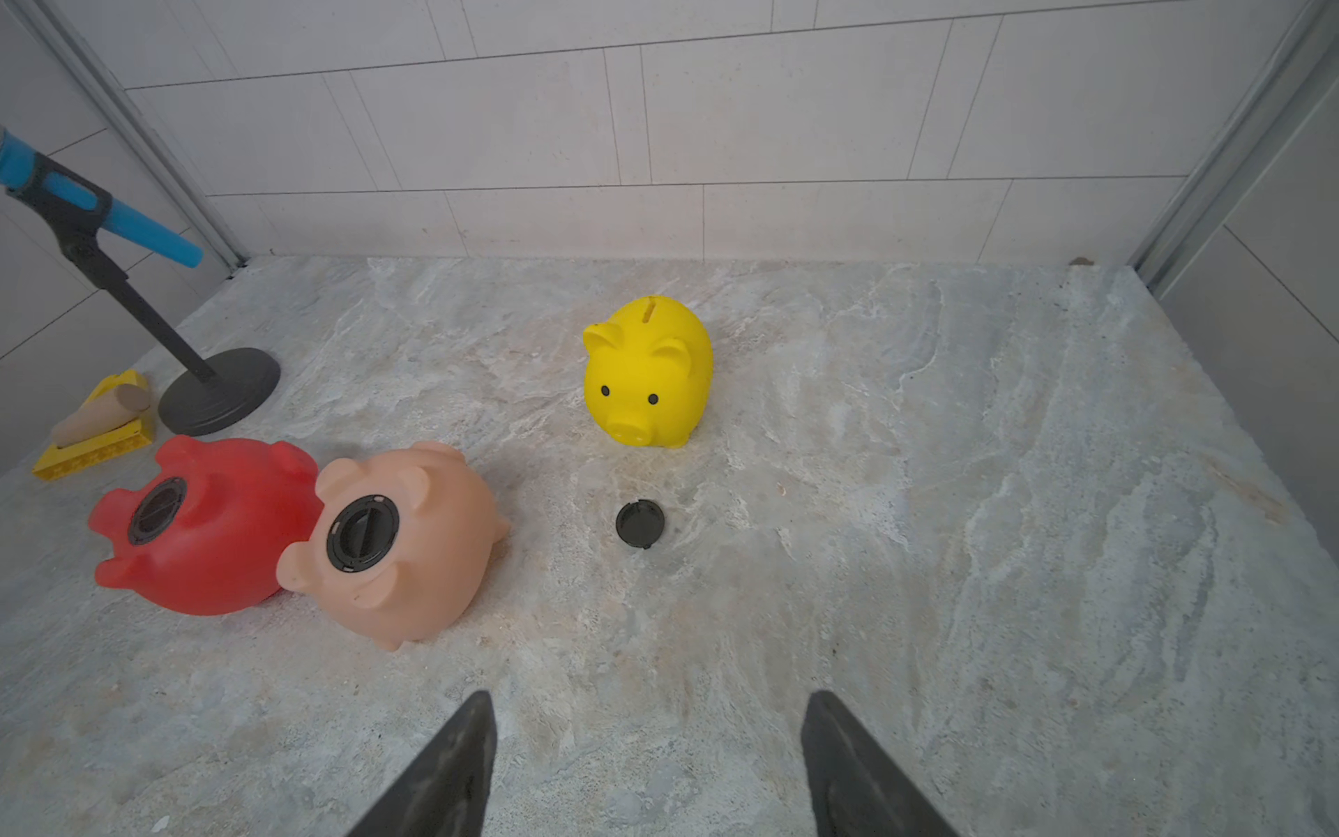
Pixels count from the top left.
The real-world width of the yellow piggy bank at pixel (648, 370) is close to 9.4 cm.
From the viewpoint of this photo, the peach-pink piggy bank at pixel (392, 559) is 26.2 cm away.
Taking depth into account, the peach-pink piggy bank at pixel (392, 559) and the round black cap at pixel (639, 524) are 16.5 cm apart.
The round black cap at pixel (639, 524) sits 35.6 cm from the camera.
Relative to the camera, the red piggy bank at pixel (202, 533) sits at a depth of 29.1 cm.
